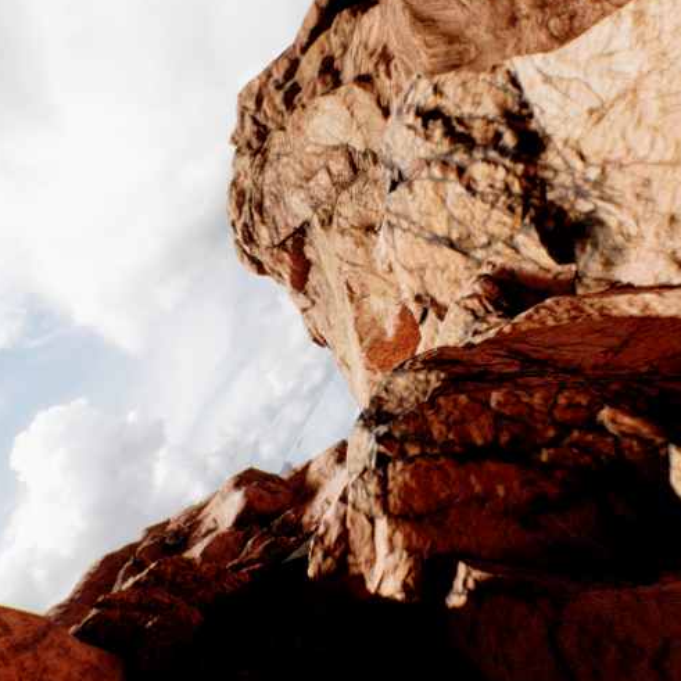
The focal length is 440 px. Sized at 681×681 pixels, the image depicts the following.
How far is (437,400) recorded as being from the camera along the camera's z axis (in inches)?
350

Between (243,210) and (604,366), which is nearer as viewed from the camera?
(604,366)

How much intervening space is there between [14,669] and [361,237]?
24736mm

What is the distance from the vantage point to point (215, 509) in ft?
181

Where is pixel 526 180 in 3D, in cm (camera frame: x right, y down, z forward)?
(564, -482, 1330)

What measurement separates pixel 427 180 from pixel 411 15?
207 inches

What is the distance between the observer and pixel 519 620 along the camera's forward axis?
5.71 m

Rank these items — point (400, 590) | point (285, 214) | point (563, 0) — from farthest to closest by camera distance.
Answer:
point (285, 214) → point (563, 0) → point (400, 590)

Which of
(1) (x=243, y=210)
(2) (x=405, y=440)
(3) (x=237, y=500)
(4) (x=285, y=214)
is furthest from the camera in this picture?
(3) (x=237, y=500)

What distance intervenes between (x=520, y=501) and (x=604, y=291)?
6417 mm

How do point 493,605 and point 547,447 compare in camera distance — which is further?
point 547,447

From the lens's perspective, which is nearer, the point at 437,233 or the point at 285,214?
the point at 437,233

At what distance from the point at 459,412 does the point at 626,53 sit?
10.4 meters

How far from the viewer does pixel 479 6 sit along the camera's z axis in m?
12.9

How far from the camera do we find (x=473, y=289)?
46.4 feet

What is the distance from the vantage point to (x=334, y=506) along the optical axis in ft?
29.6

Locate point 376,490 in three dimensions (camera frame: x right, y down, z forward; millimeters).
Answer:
(684, 2811, 8322)

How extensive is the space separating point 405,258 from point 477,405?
459 inches

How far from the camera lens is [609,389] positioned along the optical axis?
26.6ft

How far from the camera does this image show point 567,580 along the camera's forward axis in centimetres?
615

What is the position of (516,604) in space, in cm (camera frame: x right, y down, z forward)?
(234, 349, 586)

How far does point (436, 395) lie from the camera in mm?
9006

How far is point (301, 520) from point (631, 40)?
43.9m
